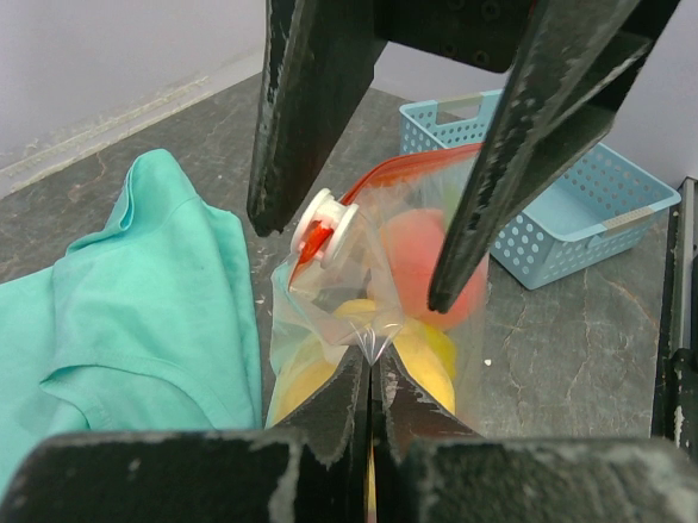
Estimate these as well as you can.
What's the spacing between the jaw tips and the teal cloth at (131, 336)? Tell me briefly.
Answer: 31 centimeters from the fingertips.
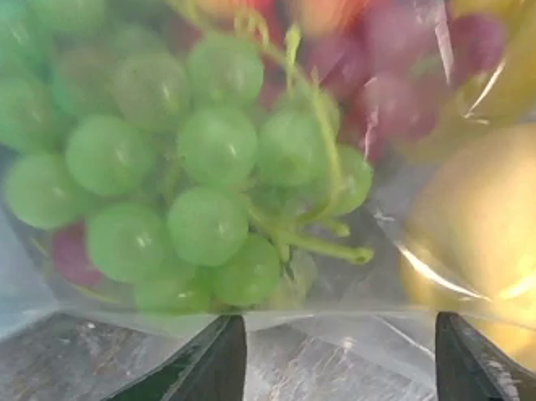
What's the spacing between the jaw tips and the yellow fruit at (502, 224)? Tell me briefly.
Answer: 5 centimeters from the fingertips.
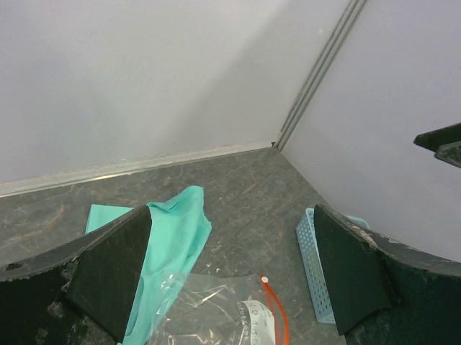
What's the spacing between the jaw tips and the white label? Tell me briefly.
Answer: 44 centimeters from the fingertips.
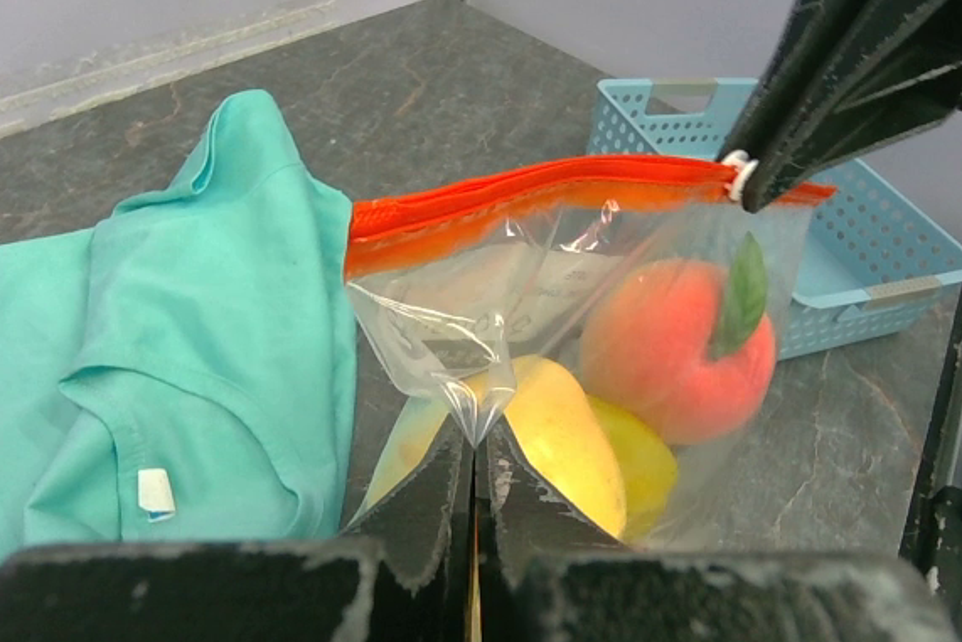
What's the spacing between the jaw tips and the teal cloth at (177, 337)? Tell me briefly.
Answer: 30 centimeters from the fingertips.
